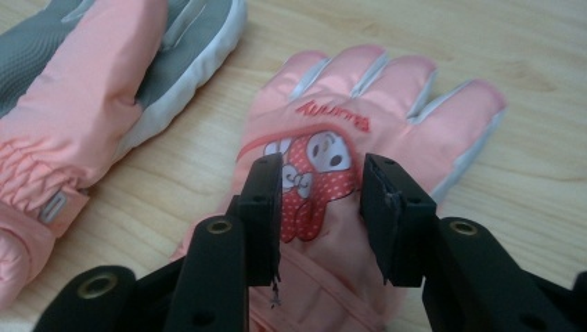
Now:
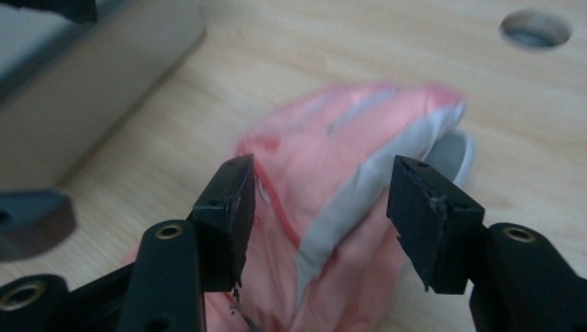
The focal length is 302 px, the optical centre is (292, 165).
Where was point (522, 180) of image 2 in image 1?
[304, 49]
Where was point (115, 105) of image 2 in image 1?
out of view
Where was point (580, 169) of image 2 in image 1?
[353, 40]
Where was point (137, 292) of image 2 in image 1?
on the gripper
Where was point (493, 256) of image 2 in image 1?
on the gripper
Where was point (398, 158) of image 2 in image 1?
on the gripper
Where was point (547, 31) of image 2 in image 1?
out of view
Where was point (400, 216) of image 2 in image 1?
on the gripper
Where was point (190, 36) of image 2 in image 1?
out of view
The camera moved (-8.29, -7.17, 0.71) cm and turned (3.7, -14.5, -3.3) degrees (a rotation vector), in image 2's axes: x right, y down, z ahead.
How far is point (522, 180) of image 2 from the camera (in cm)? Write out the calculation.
In image 1: (304, 49)
Lens distortion: small
Corrected for the turn = (304, 49) rotated by (-3.7, 14.5, 3.3) degrees = (388, 69)
Parallax in x = 388 − 522 = -134 px
Pixels from centre = 388 − 292 = 96 px
Depth = (focal length × move right − pixels from centre × move ahead) ÷ parallax = (302 × (-8.29) − 96 × 0.71) ÷ (-134) = (-2503.58 − 68.16) ÷ (-134) = -2571.74 ÷ (-134) = 19.2 cm
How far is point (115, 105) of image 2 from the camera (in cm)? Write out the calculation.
In image 1: out of view, so can't triangulate
Estimated depth ≈ 25.0 cm
